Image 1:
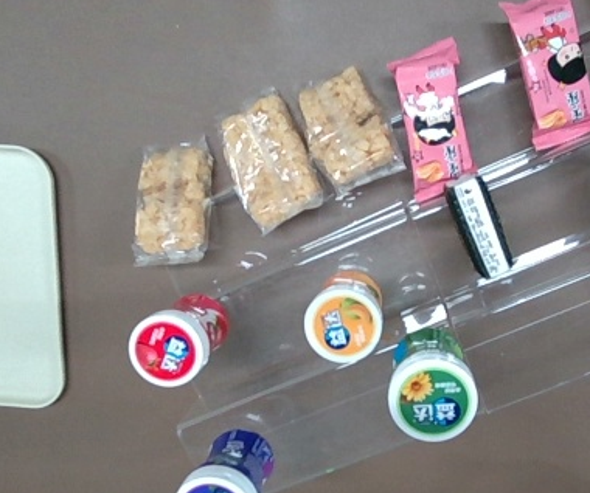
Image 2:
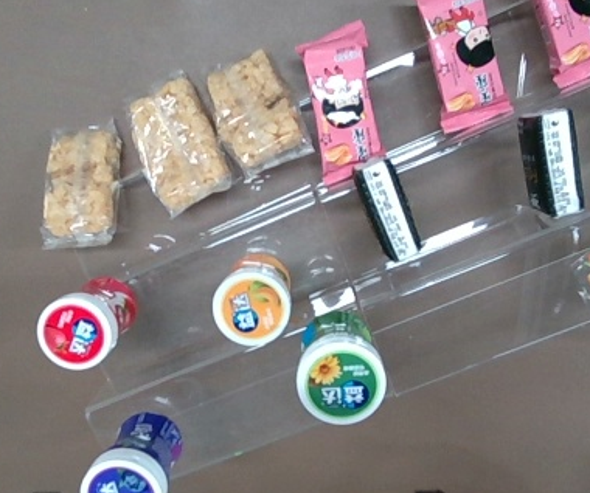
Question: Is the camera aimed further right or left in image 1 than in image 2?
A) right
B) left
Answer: B)

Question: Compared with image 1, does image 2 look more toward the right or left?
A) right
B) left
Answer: A)

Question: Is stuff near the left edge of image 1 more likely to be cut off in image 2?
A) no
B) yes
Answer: B)

